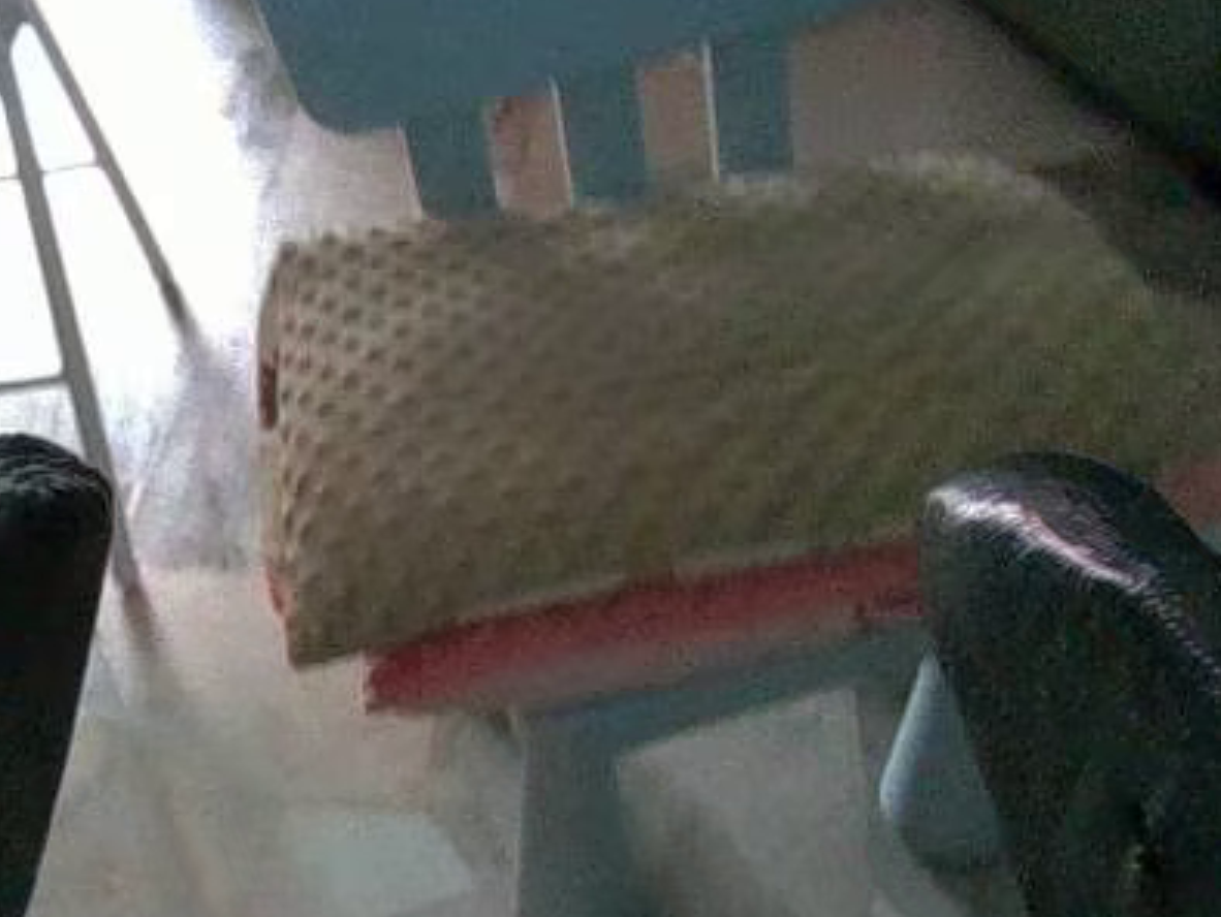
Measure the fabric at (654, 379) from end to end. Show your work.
Physical size ≈ 40.8 cm
Edges: (270, 462), (1136, 277)
Apparent size = √((1136 − 270)² + (462 − 277)²) = 886 px
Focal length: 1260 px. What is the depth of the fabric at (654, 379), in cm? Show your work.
Distance from the camera = focal length × physical size / apparent size = 1260 × 40.8 / 886 = 58.0 cm
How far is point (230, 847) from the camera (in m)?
0.880
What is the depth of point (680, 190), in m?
0.685
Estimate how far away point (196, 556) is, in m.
1.057
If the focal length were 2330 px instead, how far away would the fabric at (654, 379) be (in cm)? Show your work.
Distance from the camera = focal length × physical size / apparent size = 2330 × 40.8 / 886 = 107.3 cm
